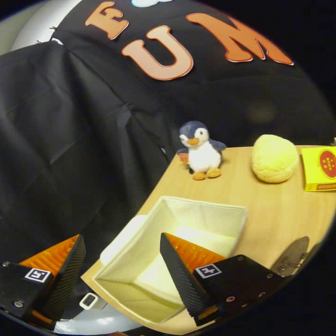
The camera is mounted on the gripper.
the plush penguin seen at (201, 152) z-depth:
0.525 m
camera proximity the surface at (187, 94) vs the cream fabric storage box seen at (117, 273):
the cream fabric storage box seen at (117, 273)
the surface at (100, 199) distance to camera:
0.718 m
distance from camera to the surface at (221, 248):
0.310 m
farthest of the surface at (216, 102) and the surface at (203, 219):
the surface at (216, 102)
